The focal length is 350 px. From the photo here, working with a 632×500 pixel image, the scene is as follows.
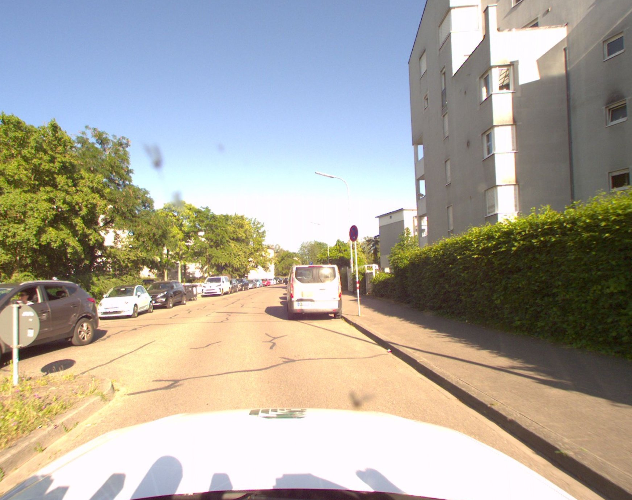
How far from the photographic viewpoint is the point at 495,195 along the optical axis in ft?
57.8

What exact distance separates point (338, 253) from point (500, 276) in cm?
4342

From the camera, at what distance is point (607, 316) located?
5942mm

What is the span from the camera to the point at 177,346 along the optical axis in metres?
7.60

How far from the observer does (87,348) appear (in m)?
7.73

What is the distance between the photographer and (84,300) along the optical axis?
8.29m

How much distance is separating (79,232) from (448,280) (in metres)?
16.6

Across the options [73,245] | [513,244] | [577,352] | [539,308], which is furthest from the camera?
[73,245]

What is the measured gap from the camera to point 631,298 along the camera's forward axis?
18.7ft

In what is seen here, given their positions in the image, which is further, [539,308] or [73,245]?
[73,245]

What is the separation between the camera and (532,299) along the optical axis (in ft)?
25.5

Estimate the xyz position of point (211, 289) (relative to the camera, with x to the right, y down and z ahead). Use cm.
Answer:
(-986, 365, 3138)

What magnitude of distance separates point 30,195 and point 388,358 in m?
16.7

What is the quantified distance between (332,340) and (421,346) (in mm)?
2158

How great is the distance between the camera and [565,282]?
268 inches

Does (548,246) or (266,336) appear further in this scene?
(266,336)

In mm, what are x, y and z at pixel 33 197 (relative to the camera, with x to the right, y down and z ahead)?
(-12623, -2333, 14333)

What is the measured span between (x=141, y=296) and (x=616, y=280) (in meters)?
16.4

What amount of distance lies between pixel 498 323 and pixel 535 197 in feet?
36.4

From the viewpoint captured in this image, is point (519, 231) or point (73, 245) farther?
point (73, 245)

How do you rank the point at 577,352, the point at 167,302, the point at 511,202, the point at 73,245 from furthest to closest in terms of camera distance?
the point at 167,302 > the point at 511,202 > the point at 73,245 > the point at 577,352

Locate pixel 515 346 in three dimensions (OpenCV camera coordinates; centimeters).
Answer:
(347, 173, 664)

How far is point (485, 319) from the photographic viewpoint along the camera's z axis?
29.9 feet
